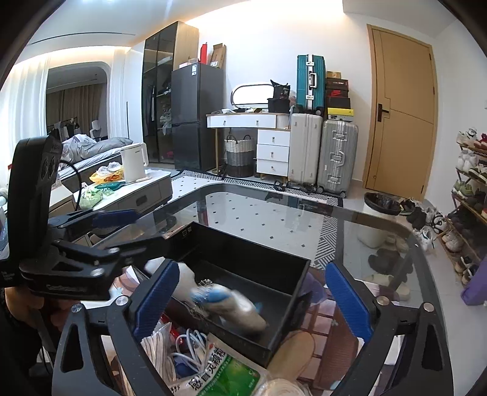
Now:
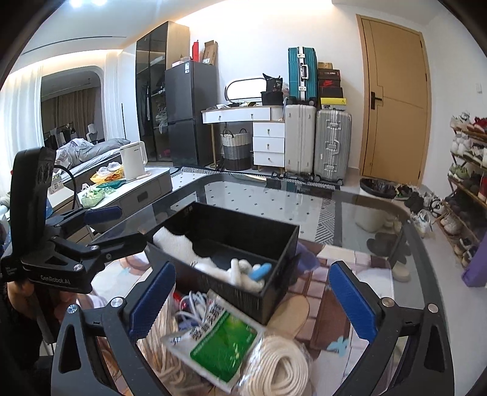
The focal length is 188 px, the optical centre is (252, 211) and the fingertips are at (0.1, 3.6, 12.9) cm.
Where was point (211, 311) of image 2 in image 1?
[212, 358]
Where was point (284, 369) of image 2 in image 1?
out of view
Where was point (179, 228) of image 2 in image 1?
[177, 250]
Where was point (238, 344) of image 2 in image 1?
[239, 391]
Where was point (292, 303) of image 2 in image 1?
[297, 341]
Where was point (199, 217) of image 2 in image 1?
[199, 240]
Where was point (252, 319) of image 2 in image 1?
[255, 363]
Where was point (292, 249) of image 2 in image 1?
[301, 285]
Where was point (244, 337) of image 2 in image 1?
[247, 382]
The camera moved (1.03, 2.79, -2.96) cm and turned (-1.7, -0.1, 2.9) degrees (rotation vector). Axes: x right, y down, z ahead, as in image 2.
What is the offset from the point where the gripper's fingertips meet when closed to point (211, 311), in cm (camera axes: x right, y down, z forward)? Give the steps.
Match in image 1: (212, 358)
Lens distortion: too large to triangulate
Depth by eye: about 15.1 cm
Right of the camera: about -3.8 cm
Down from the camera: about 9.2 cm
From the fingertips = (right, down, depth) - fingertips = (-3.8, 9.2, 15.1) - (0.1, 3.6, 12.9) = (-3.9, 5.6, 2.2) cm
Is that point where the fingertips would close? no
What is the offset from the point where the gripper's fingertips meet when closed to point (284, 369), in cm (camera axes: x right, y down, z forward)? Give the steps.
Match in image 1: out of view, so can't triangulate
Depth by eye: about 12.3 cm
Right of the camera: about 2.9 cm
Down from the camera: about 14.5 cm
From the fingertips = (right, down, depth) - fingertips = (2.9, 14.5, 12.3) - (0.1, 3.6, 12.9) = (2.8, 10.9, -0.6) cm
Is that point where the fingertips would close? no
